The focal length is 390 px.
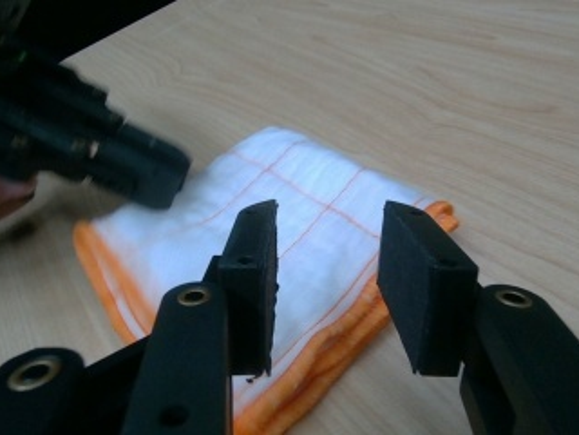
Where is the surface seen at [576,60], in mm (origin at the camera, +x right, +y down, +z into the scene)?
(186, -102, 252)

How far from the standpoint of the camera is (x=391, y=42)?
1.057 ft

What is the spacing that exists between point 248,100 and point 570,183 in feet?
0.733

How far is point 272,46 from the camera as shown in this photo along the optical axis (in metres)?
0.369

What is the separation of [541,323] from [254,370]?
0.172 ft

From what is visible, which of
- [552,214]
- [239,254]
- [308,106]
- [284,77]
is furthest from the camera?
[284,77]

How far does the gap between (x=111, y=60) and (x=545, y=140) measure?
1.427ft

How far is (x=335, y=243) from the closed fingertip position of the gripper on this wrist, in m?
0.065

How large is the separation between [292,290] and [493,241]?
96mm

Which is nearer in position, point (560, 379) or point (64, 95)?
point (560, 379)

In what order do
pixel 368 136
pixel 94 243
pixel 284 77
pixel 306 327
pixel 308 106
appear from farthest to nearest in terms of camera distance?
pixel 284 77 > pixel 308 106 > pixel 368 136 > pixel 94 243 > pixel 306 327

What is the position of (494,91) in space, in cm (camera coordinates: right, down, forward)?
(13.2, -8.1, 25.1)

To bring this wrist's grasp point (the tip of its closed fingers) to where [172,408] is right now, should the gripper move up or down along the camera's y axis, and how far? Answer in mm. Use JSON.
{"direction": "down", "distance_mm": 17}

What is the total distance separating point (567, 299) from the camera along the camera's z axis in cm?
15.7

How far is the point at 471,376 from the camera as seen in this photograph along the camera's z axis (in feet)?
0.237

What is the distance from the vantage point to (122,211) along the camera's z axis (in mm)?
215

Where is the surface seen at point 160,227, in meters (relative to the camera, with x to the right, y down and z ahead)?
(-0.067, 0.005, 0.203)

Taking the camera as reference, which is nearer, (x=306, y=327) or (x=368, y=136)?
(x=306, y=327)

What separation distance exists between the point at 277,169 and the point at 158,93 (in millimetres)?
208

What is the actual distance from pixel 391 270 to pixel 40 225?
260 mm

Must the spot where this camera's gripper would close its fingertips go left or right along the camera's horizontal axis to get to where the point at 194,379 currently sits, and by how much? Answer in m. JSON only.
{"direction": "left", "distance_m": 0.022}

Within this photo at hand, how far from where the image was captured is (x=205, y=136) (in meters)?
0.294

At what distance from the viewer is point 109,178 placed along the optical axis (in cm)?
19.7

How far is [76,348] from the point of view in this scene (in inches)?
7.68

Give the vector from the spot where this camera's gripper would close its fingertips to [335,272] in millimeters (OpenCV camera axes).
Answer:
(11, 17, 56)

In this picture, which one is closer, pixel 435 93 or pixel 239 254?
pixel 239 254

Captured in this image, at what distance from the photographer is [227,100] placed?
322 mm
